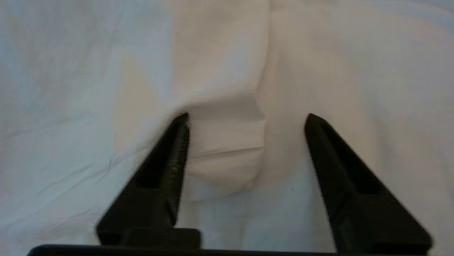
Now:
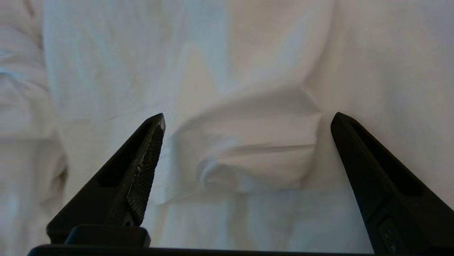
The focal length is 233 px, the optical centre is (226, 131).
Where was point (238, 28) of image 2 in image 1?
[181, 36]
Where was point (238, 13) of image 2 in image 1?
[180, 22]
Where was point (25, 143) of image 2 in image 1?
out of view
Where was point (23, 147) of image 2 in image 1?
out of view
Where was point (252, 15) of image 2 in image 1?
[193, 25]
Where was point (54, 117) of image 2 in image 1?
out of view
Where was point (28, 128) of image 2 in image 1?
out of view
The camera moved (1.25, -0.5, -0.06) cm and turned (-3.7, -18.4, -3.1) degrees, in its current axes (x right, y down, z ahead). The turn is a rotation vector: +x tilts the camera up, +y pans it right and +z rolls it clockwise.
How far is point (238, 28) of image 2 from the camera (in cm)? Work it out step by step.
Match in image 1: (181, 36)
Lens distortion: small
Without the rotation = (181, 36) rotated by (3.7, 18.4, 3.1) degrees = (262, 18)
Parallax in x = 262 - 238 = 24 px
Pixels from centre = 262 - 226 = 36 px
Depth = (focal length * move right - pixels from centre * move ahead) / parallax = (233 * 1.25 - 36 * (-0.06)) / 24 = (291.25 - (-2.16)) / 24 = 293.41 / 24 = 12.2 cm
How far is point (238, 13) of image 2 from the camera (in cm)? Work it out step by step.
Match in image 1: (180, 22)
Lens distortion: small
Without the rotation = (180, 22) rotated by (3.7, 18.4, 3.1) degrees = (262, 4)
Parallax in x = 262 - 238 = 24 px
Pixels from centre = 262 - 226 = 36 px
Depth = (focal length * move right - pixels from centre * move ahead) / parallax = (233 * 1.25 - 36 * (-0.06)) / 24 = (291.25 - (-2.16)) / 24 = 293.41 / 24 = 12.2 cm
